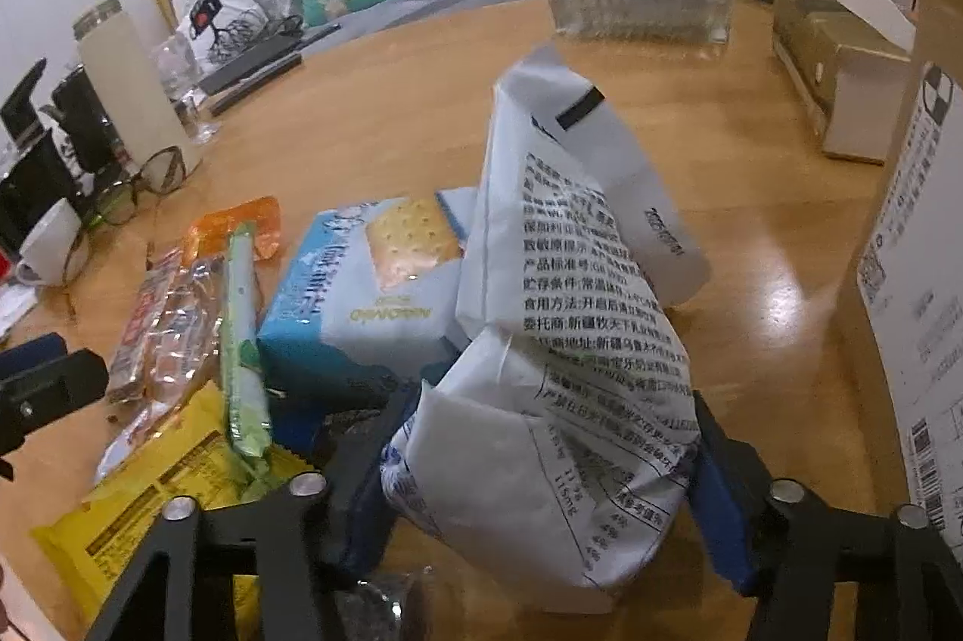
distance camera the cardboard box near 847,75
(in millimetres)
approx. 167 millimetres
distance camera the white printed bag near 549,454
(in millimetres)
approx. 82 millimetres
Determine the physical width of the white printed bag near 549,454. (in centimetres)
approx. 5.1 centimetres
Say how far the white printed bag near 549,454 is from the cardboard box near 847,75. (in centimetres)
approx. 20.7 centimetres
